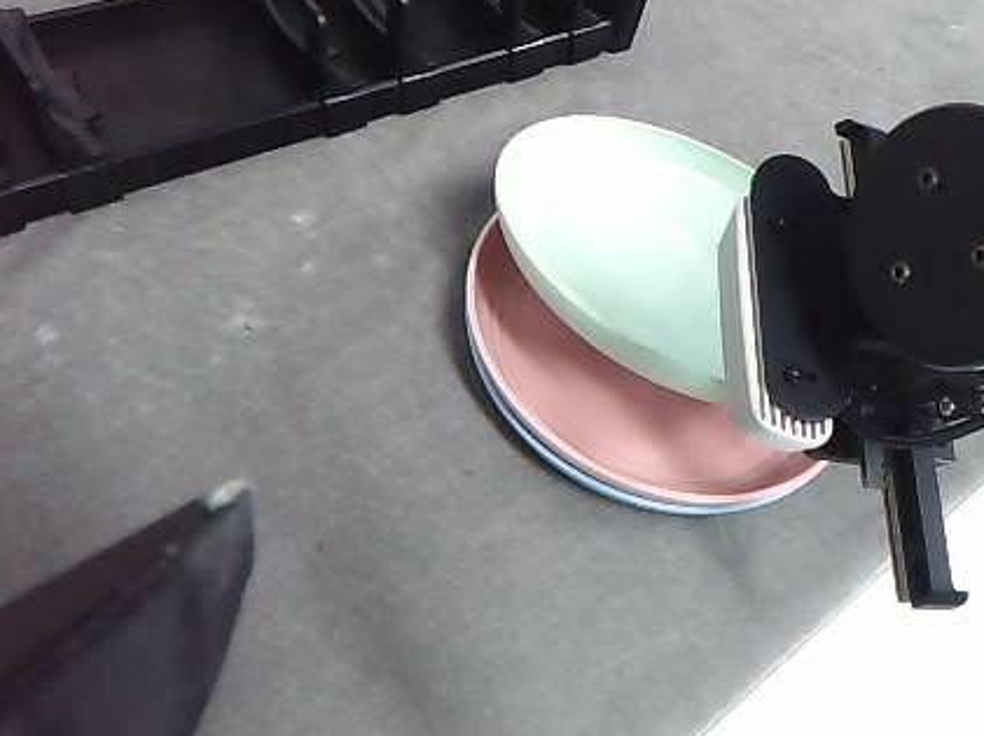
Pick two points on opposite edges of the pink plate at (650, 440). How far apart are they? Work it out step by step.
True size ≈ 16.0 cm
Edges: (466, 290), (746, 501)
Size in pixels = √((746 - 466)² + (501 - 290)²) = 351 px
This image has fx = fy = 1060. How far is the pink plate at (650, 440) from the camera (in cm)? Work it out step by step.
Distance = focal length · true size / size in pixels = 1060 · 16.0 / 351 = 48.3 cm
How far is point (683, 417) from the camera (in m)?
0.51
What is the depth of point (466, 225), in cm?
55.7
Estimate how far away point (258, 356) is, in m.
0.47
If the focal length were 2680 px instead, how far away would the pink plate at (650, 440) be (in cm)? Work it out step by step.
Distance = focal length · true size / size in pixels = 2680 · 16.0 / 351 = 122.2 cm
